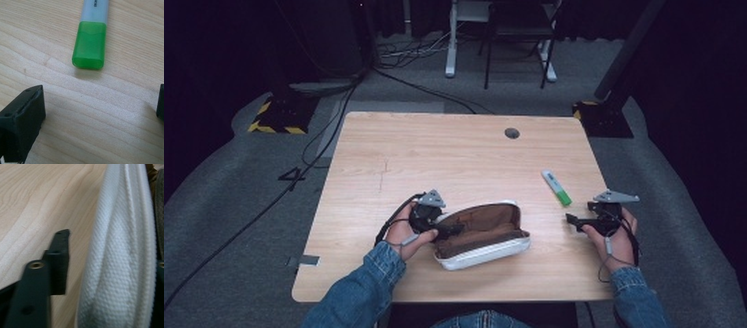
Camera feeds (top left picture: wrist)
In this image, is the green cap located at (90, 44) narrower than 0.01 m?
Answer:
no
